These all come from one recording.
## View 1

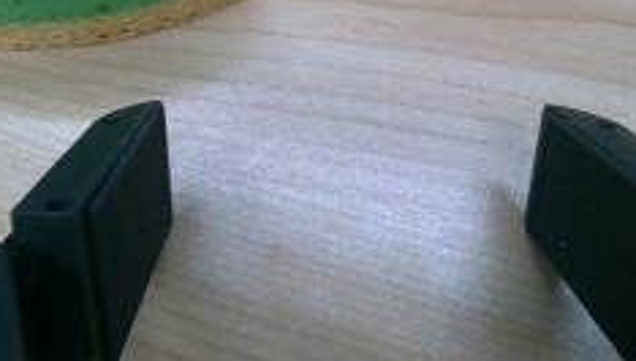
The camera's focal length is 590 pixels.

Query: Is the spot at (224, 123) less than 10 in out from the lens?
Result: yep
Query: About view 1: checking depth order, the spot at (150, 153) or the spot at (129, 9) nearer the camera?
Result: the spot at (150, 153)
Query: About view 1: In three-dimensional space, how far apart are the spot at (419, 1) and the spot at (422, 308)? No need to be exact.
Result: approximately 3 in
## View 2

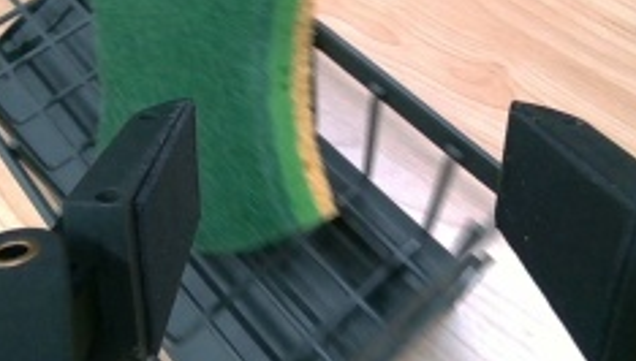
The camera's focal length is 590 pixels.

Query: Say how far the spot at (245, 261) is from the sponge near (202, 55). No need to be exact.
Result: approximately 3 in
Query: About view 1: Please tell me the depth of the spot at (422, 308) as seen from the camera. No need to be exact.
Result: approximately 4 in
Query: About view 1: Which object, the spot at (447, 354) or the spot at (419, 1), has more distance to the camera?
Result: the spot at (419, 1)
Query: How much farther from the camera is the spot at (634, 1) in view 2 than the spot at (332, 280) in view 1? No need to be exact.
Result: 8 in
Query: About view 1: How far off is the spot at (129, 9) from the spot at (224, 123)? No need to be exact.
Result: approximately 1 in
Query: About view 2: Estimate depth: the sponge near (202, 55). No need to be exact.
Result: approximately 6 in
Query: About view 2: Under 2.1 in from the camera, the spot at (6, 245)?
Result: nope
